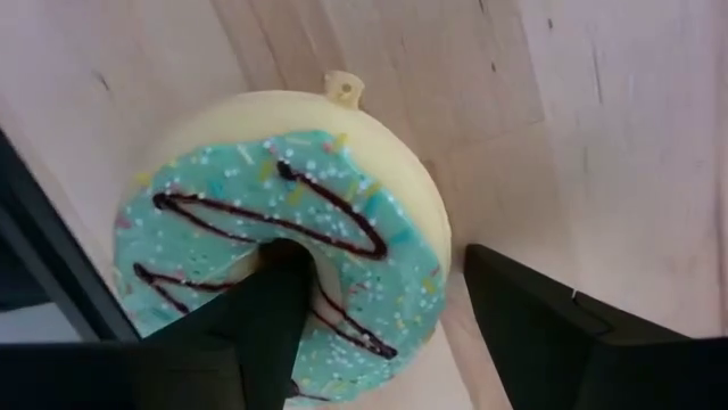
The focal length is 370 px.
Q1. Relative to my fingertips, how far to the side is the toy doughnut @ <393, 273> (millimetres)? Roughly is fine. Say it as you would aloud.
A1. left four millimetres

